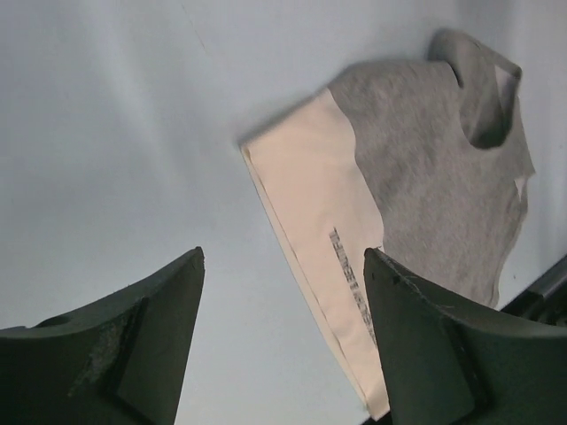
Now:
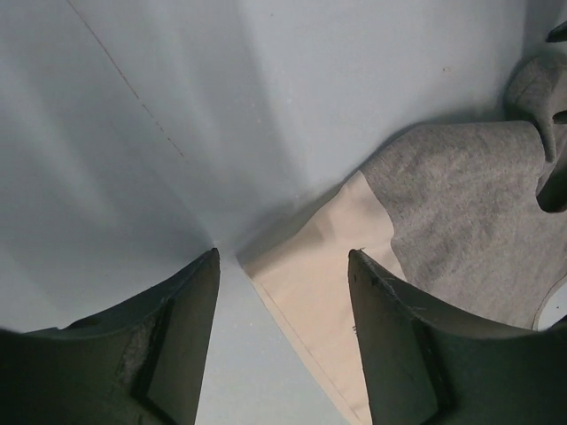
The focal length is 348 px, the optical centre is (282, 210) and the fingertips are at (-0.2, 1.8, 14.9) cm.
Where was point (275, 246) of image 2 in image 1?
[265, 135]
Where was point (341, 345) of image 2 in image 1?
[321, 253]
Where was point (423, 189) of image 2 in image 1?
[375, 107]
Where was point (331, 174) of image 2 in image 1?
[305, 84]
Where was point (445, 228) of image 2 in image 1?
[396, 151]
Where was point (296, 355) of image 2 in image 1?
[283, 252]
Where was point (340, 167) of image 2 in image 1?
[310, 83]
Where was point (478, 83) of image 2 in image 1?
[408, 42]
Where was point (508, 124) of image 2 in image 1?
[429, 62]
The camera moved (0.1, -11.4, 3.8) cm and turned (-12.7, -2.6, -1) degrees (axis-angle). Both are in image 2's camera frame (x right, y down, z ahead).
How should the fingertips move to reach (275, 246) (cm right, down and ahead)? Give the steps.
Match in image 1: (265, 135)
Lens distortion: small
Without the rotation = (265, 135) rotated by (12.7, 2.6, 1) degrees = (282, 49)
Parallax in y = 49 - 246 = -197 px
Pixels from centre = 49 - 210 = -161 px
Depth = (focal length · move down - pixels from centre · move ahead) / parallax = (348 · (-11.4) - (-161) · 3.8) / (-197) = (-3967.2 - (-611.8)) / (-197) = -3355.4 / (-197) = 17.0 cm
Right of the camera = (x - centre x) · depth / focal length = (275 - 282) · 17.0 / 348 = -0.3 cm
Down from the camera = (y - centre y) · depth / focal length = (246 - 210) · 17.0 / 348 = 1.8 cm
From the fingertips = (right, down, depth) - fingertips = (-0.3, 1.8, 17.0) - (-0.2, 1.8, 14.9) = (-0.1, 0.0, 2.1) cm
Between the fingers? maybe
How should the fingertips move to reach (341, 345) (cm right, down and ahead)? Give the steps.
Match in image 1: (321, 253)
Lens distortion: small
Without the rotation = (321, 253) rotated by (12.7, 2.6, 1) degrees = (337, 176)
Parallax in y = 176 - 345 = -169 px
Pixels from centre = 176 - 210 = -34 px
Depth = (focal length · move down - pixels from centre · move ahead) / parallax = (348 · (-11.4) - (-34) · 3.8) / (-169) = (-3967.2 - (-129.2)) / (-169) = -3838 / (-169) = 22.7 cm
Right of the camera = (x - centre x) · depth / focal length = (341 - 282) · 22.7 / 348 = 3.8 cm
Down from the camera = (y - centre y) · depth / focal length = (345 - 210) · 22.7 / 348 = 8.8 cm
From the fingertips = (right, down, depth) - fingertips = (3.8, 8.8, 22.7) - (-0.2, 1.8, 14.9) = (4.0, 7.0, 7.8) cm
Between the fingers? no
